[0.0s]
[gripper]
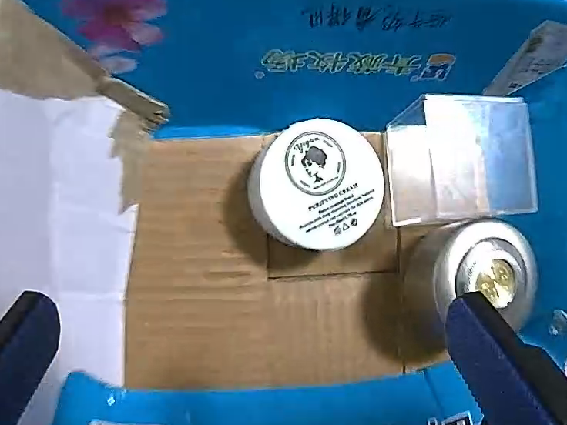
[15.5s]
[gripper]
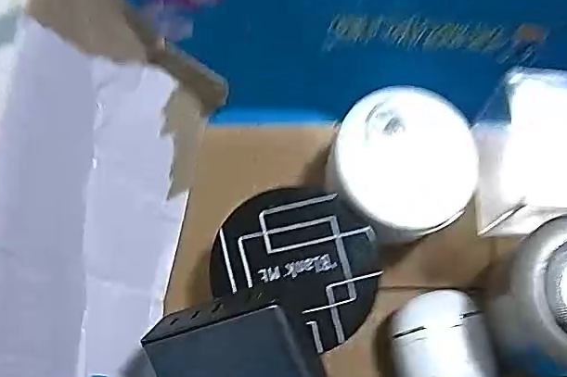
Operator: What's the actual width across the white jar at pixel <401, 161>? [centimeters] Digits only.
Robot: 7.0
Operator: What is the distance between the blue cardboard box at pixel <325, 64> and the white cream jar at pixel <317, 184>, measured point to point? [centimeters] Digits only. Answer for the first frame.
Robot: 6.7
